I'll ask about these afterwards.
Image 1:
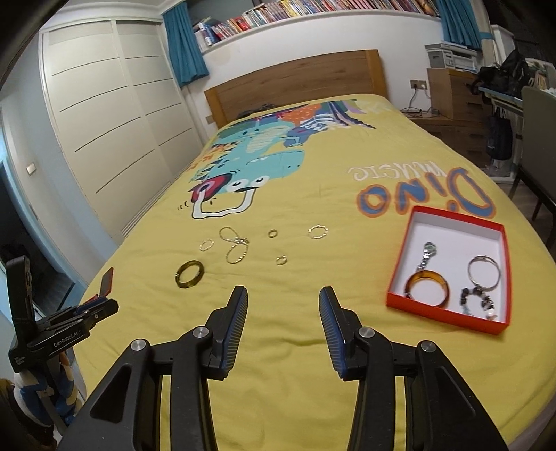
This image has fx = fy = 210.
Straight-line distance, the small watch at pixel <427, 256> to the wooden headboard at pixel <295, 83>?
About 1.711 metres
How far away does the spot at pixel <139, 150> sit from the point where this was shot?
About 1.163 metres
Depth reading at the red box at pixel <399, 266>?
About 0.295 metres
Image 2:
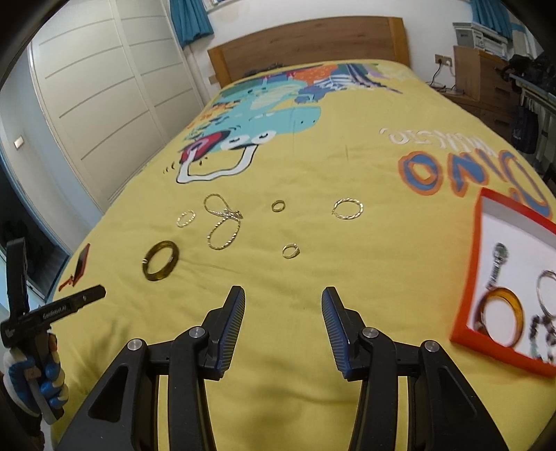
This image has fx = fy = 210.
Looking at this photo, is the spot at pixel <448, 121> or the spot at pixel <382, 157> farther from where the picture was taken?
The spot at pixel <448, 121>
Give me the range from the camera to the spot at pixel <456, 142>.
About 0.312 metres
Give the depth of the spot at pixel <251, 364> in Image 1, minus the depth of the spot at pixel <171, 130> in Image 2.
-1.049 metres
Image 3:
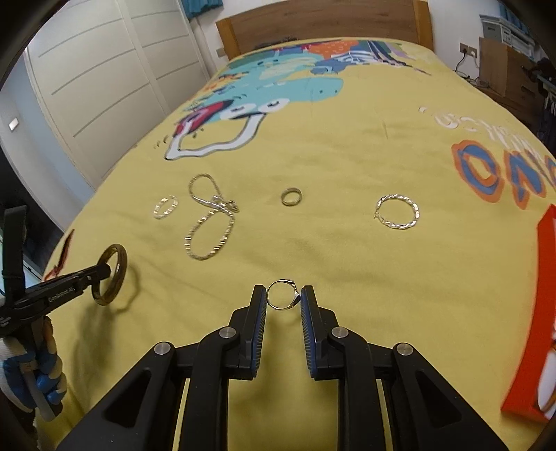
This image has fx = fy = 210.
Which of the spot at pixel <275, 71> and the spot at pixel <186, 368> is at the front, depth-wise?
The spot at pixel <186, 368>
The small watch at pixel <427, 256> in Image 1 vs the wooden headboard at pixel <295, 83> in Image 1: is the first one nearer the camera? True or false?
True
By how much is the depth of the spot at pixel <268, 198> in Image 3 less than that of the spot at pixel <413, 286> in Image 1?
0.065 metres
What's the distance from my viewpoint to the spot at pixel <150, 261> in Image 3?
About 0.207 metres
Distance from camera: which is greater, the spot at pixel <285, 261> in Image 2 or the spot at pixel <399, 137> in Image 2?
The spot at pixel <399, 137> in Image 2
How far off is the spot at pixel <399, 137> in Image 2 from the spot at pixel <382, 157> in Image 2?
About 0.104 metres
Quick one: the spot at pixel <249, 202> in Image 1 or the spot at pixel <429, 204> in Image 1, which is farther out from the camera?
The spot at pixel <249, 202> in Image 1
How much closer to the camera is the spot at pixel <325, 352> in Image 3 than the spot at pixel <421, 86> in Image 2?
0.644 metres
